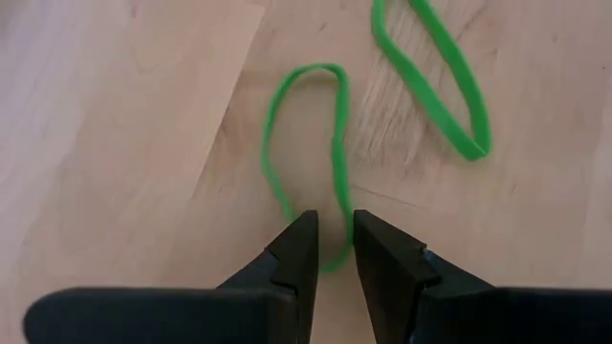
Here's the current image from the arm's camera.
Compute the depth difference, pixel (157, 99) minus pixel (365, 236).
Something like 0.022 m.

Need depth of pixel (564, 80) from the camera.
Maybe 0.121 m.

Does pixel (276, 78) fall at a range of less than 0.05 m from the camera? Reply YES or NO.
NO

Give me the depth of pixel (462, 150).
The camera is 0.114 m from pixel (462, 150).

